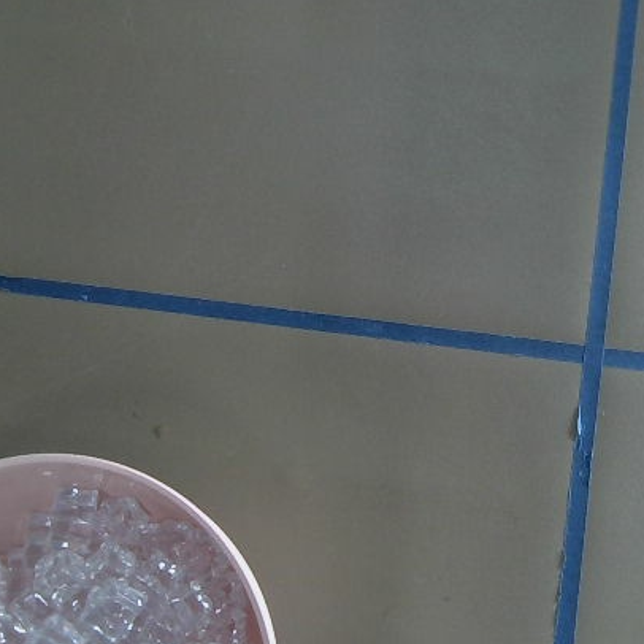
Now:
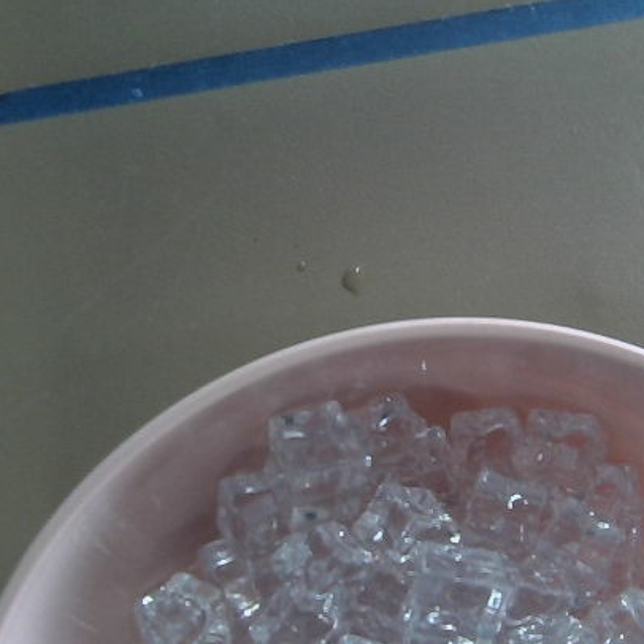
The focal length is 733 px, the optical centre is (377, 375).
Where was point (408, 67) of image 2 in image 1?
[228, 325]
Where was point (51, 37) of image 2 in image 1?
[52, 256]
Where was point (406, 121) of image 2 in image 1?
[217, 353]
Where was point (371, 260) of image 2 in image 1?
[173, 422]
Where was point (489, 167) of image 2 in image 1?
[253, 391]
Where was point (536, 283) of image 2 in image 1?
[258, 462]
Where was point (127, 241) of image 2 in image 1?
[50, 372]
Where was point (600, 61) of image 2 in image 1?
[331, 352]
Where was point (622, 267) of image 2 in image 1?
[309, 468]
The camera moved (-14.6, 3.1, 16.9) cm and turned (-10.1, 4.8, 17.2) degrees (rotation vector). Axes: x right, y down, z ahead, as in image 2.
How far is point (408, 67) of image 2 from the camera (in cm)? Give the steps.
Match in image 1: (228, 325)
Lens distortion: small
With the camera's turn undone = (228, 325) rotated by (10.1, -4.8, -17.2) degrees = (131, 250)
Disparity in x = 131 - 408 = -277 px
Pixels from centre = 131 - 377 = -246 px
Depth = (focal length * move right - pixels from centre * move ahead) / disparity = (733 * (-14.6) - (-246) * 16.9) / (-277) = (-10701.8 - (-4157.4)) / (-277) = -6544.4 / (-277) = 23.6 cm
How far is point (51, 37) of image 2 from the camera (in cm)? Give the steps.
Match in image 1: (52, 256)
Lens distortion: small
With the camera's turn undone = (52, 256) rotated by (10.1, -4.8, -17.2) degrees = (-79, 233)
Disparity in y = 233 - 37 = 196 px
Pixels from centre = 233 - 375 = -142 px
Depth = (focal length * move down - pixels from centre * move ahead) / disparity = (733 * 3.1 - (-142) * 16.9) / 196 = (2272.3 - (-2399.8)) / 196 = 4672.1 / 196 = 23.8 cm
